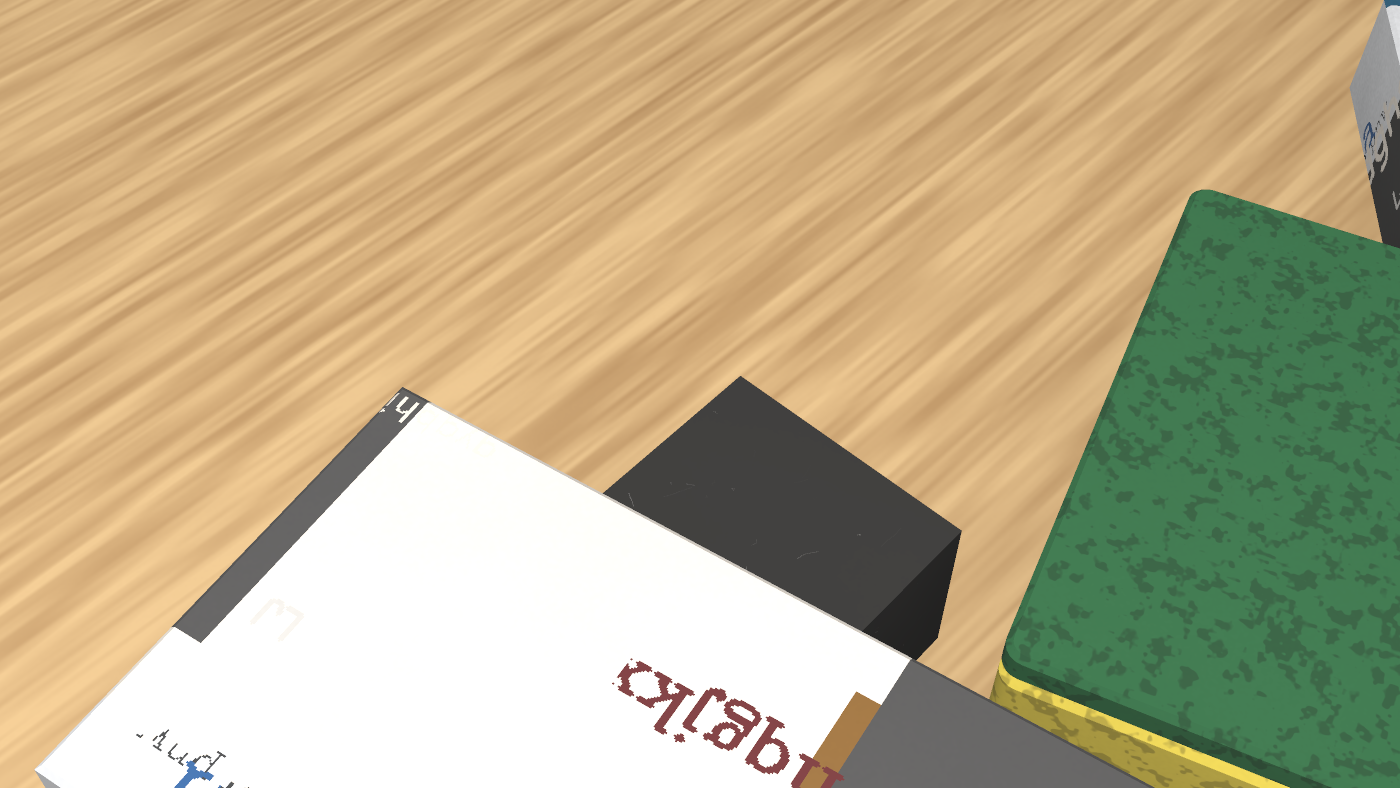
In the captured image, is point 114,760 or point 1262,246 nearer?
point 114,760

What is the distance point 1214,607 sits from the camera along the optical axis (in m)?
0.253

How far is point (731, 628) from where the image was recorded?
0.681 ft

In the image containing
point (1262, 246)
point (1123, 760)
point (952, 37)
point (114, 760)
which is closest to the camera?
point (114, 760)

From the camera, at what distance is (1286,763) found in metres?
0.238

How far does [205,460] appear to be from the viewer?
0.314m

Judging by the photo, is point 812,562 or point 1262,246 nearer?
point 812,562

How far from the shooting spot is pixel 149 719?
0.199 metres

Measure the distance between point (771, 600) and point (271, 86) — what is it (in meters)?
0.216

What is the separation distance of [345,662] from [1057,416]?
6.39 inches

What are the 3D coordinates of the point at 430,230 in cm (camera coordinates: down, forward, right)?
(-3.3, 35.1, -5.4)

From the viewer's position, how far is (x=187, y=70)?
0.380 metres

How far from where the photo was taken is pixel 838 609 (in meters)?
0.259

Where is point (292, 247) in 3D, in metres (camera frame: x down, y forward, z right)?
(-0.029, 0.347, -0.081)

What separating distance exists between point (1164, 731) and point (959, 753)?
2.34 inches

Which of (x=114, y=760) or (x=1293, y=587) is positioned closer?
(x=114, y=760)

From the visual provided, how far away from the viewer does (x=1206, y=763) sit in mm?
246

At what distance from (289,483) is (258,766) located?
121 millimetres

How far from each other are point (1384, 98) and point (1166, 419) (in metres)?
0.123

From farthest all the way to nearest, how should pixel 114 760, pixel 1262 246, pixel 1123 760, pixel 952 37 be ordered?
pixel 952 37 → pixel 1262 246 → pixel 1123 760 → pixel 114 760

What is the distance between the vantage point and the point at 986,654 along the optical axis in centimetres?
29.1

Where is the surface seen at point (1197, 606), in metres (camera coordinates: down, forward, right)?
(0.031, 0.254, 0.072)

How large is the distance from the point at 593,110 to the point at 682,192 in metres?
0.031
